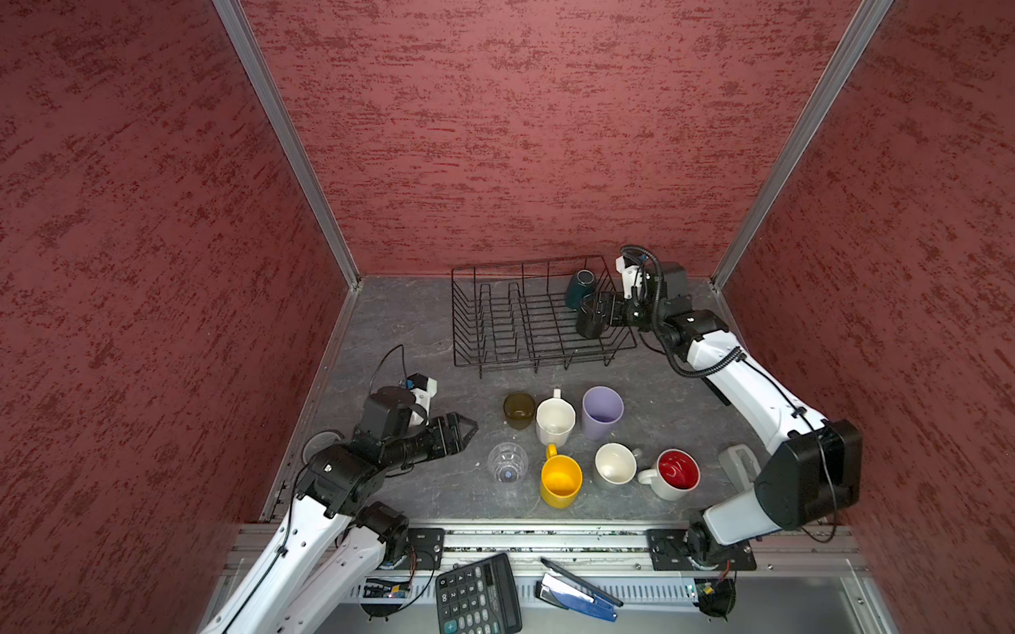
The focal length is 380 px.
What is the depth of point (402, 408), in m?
0.546
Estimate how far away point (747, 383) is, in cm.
50.8
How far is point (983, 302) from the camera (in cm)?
55.9
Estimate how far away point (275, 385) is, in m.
0.880
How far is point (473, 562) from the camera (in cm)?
73.3
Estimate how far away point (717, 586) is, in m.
0.724
